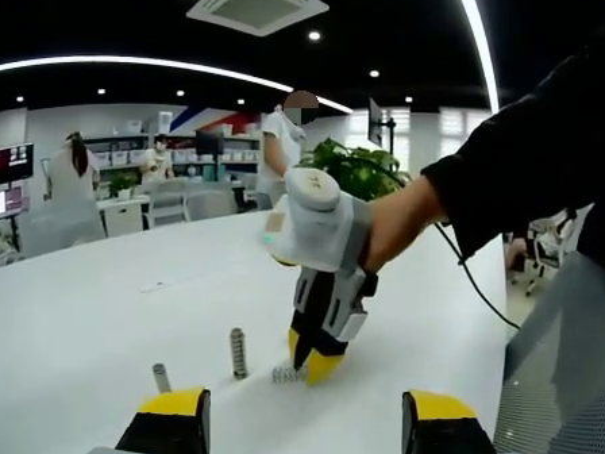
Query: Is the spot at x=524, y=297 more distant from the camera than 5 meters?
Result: No.
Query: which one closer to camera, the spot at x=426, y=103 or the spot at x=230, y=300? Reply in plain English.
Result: The closer one is the spot at x=230, y=300.
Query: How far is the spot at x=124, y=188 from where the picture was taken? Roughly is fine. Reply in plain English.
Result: It's roughly 3.1 meters from the lens.
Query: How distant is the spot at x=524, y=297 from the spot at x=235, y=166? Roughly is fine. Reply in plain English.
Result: Best guess: 6.0 meters.
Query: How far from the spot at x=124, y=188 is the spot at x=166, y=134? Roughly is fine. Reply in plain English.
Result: 2.5 meters
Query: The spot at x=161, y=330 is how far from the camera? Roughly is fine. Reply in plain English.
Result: About 0.4 meters.
